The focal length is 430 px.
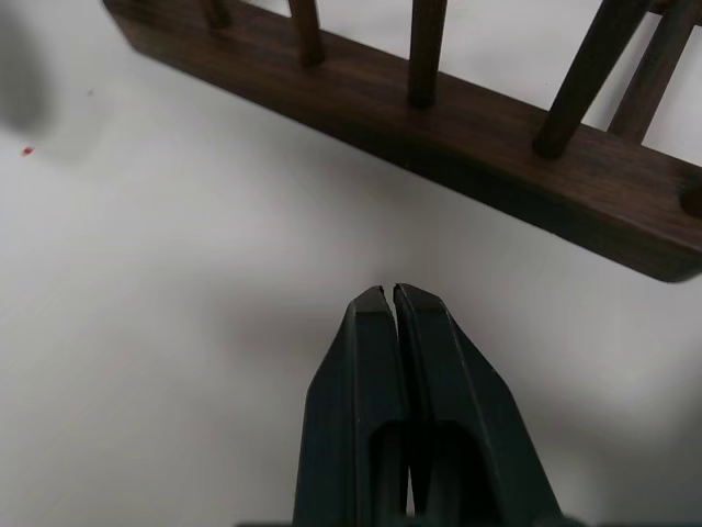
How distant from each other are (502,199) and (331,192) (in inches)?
2.06

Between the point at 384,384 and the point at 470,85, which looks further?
the point at 470,85

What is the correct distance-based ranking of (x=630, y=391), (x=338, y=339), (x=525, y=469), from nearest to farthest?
(x=525, y=469), (x=338, y=339), (x=630, y=391)

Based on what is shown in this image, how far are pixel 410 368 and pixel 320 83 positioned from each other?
0.321 ft

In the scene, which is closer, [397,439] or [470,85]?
[397,439]

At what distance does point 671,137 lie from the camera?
137 mm

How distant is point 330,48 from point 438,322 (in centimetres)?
10.3

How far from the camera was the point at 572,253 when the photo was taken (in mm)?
127

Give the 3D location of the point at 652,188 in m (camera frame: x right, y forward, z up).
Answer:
(0.078, 0.110, 0.019)

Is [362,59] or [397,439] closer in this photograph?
[397,439]

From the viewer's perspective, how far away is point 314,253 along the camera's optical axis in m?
0.131

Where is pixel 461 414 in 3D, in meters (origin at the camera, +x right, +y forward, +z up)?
(0.016, 0.062, -0.022)

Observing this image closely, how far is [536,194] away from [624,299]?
39 mm

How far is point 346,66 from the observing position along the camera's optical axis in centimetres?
13.6

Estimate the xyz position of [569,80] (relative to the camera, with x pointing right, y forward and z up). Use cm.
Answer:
(5.0, 9.6, 4.1)

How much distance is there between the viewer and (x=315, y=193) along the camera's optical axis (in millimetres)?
140

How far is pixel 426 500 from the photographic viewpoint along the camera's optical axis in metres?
0.066

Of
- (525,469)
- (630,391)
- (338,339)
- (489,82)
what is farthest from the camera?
(489,82)

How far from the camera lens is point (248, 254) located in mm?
132

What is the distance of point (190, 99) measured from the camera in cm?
15.9

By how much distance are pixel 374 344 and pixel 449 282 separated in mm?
59

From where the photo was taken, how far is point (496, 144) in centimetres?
12.0

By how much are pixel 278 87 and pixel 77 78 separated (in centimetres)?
8.7
